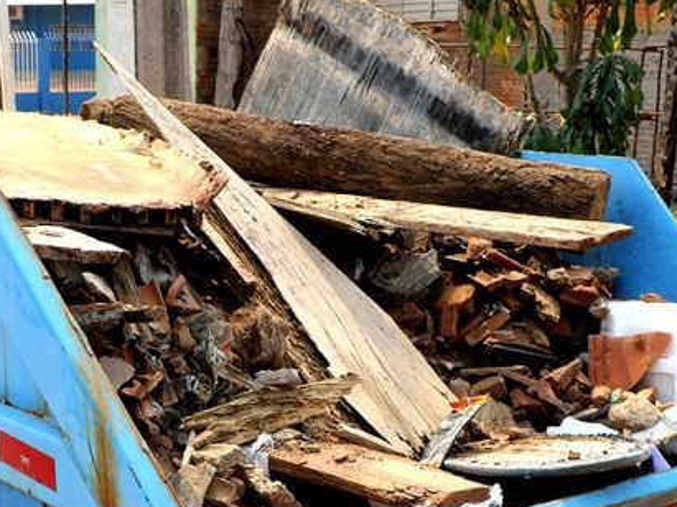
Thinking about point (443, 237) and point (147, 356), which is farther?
point (443, 237)

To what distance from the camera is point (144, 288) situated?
2430mm

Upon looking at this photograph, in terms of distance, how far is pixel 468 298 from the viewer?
2.90 meters

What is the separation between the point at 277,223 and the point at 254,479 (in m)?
0.94

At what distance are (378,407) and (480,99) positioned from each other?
150 centimetres

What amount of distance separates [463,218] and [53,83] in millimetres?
19656

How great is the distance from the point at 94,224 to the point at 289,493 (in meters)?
0.81

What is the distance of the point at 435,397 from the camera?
101 inches

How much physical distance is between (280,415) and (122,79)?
1.45m

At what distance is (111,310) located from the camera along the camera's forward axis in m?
2.25

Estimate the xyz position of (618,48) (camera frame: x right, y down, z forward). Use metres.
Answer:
(1.30, -0.96, 5.89)

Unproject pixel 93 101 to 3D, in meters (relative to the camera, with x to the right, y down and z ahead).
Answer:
(-0.75, -0.47, 3.61)

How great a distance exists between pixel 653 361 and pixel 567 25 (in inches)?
138

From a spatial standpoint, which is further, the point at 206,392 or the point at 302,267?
the point at 302,267

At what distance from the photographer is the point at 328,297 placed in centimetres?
269

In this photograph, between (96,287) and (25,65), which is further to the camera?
(25,65)

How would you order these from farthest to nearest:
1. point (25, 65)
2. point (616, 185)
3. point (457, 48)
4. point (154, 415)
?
point (25, 65), point (457, 48), point (616, 185), point (154, 415)

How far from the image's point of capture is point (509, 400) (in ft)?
8.82

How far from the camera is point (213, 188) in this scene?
108 inches

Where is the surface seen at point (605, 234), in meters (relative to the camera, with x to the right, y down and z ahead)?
(0.63, -0.04, 2.95)

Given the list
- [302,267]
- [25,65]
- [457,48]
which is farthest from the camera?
[25,65]

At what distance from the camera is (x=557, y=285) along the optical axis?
3011 millimetres

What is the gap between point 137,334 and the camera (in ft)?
7.42
